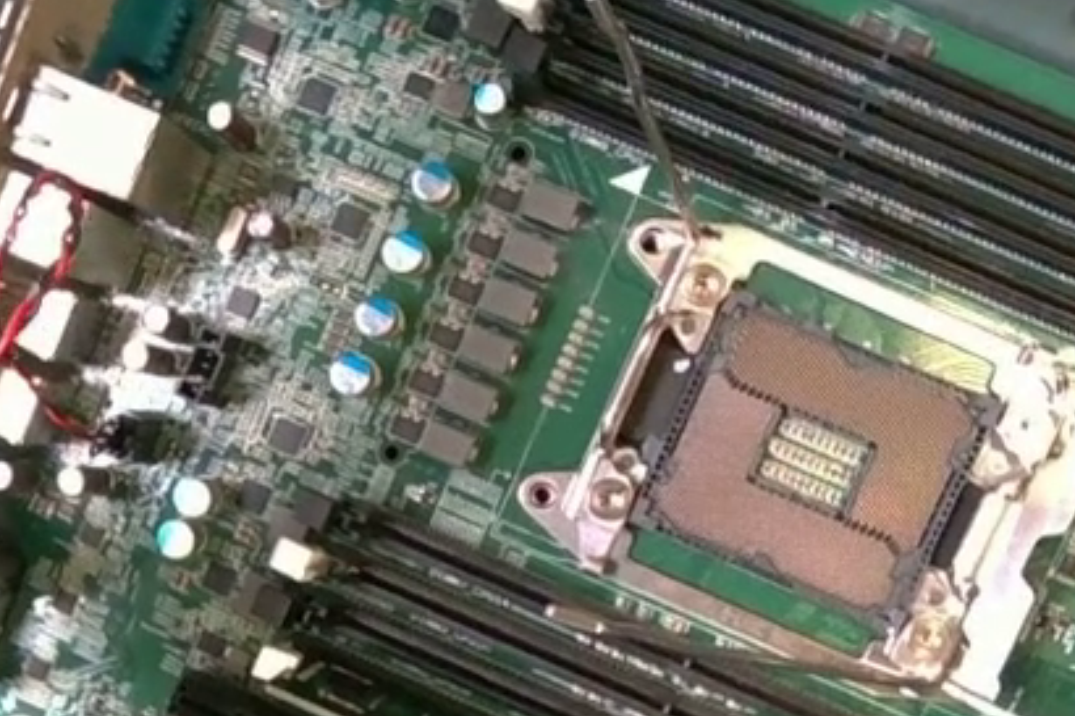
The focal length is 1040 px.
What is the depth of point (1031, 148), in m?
0.203
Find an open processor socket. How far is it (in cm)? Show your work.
Position in the image: (801, 455)
Edge pixels: (620, 377), (1029, 554)
Span in pixels = √((1029 - 620)² + (554 - 377)²) = 446 px
Actual span ≈ 8.6 cm
Distance = focal length × actual span / span in pixels = 1040 × 8.6 / 446 = 20.1 cm
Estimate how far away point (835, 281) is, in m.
0.207
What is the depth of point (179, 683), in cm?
21.0
